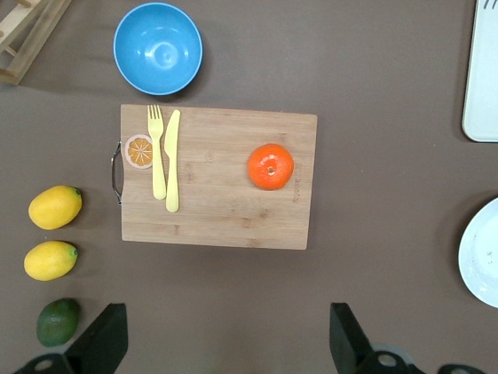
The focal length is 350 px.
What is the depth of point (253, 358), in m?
0.66
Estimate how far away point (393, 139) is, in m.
0.60
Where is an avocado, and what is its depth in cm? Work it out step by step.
Pixel: (58, 321)
Edges: (58, 299), (58, 346)
Apparent size = 346 − 299 = 47 px
Real size ≈ 7.6 cm
Distance from the camera = focal length × real size / apparent size = 350 × 7.6 / 47 = 56.6 cm
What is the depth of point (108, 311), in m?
0.14
